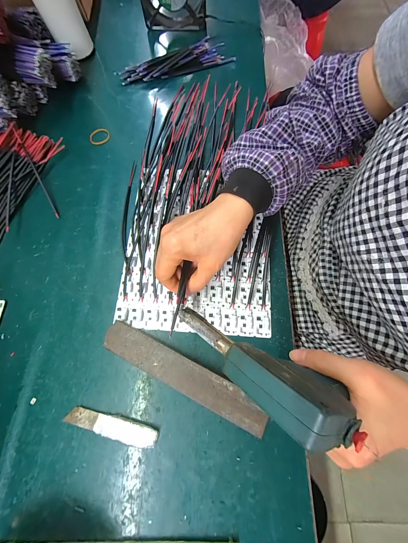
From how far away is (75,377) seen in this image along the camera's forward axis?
0.884ft

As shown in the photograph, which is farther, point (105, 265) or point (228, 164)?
point (105, 265)

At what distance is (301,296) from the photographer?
361 mm

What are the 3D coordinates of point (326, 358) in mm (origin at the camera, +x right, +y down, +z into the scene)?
(106, 75, 196)

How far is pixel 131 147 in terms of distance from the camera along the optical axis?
36.1 centimetres

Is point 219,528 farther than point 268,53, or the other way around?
point 268,53

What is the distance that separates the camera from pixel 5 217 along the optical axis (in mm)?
323

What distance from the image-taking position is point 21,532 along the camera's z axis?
0.230 m

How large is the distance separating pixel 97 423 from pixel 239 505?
0.555ft

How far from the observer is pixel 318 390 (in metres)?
0.163

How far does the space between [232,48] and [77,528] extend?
0.725 metres

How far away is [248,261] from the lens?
0.983 ft

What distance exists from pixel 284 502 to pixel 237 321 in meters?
0.180

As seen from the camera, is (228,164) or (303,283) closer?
(228,164)

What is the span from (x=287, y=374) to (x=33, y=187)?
1.392ft

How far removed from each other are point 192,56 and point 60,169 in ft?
1.041

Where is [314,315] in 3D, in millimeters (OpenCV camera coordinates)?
(175, 68, 355)

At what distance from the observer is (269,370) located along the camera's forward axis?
0.537ft

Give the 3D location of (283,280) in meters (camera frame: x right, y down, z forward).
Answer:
(0.105, 0.011, 0.294)

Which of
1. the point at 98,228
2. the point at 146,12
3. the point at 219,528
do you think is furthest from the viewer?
the point at 146,12

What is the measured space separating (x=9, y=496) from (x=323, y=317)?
42.5cm

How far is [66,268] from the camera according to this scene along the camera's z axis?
306mm

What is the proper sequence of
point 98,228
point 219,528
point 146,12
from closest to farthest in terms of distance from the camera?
1. point 219,528
2. point 98,228
3. point 146,12
